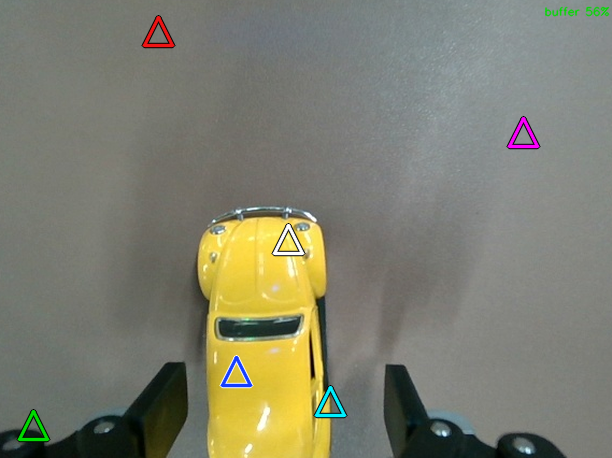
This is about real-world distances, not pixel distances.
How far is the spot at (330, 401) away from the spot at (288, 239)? I get 7.4 cm.
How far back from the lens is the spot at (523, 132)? Close to 16.9 cm.
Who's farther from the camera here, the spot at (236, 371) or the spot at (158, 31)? The spot at (158, 31) is deeper.
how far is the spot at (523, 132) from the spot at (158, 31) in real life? approx 15.5 cm
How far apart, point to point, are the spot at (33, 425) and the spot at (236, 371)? Just about 10.0 cm.
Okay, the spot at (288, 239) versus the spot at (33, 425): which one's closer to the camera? The spot at (288, 239) sits closer.
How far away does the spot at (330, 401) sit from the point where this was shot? Approximately 17.2 cm.
